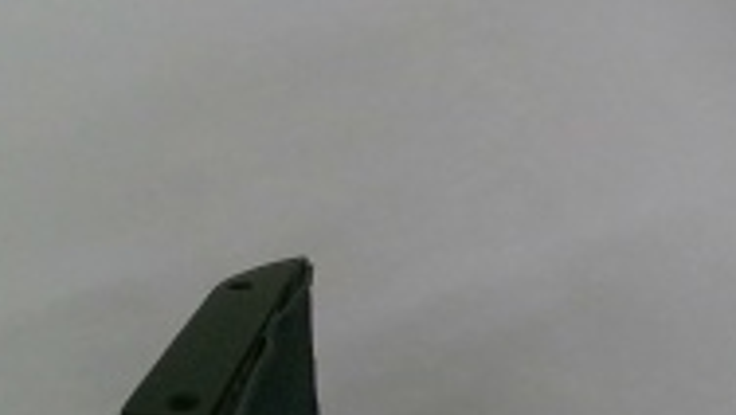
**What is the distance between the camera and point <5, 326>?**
Roughly 5.9 in from the viewpoint.

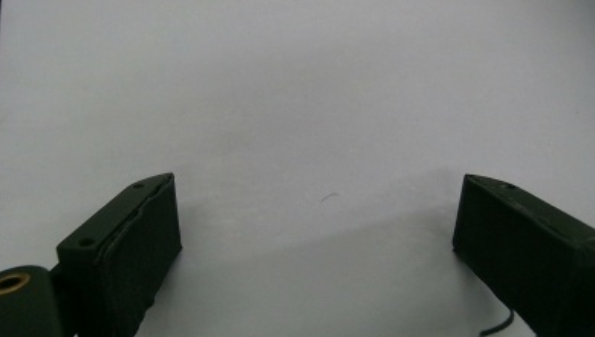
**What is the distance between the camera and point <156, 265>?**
Roughly 3.1 in from the viewpoint.

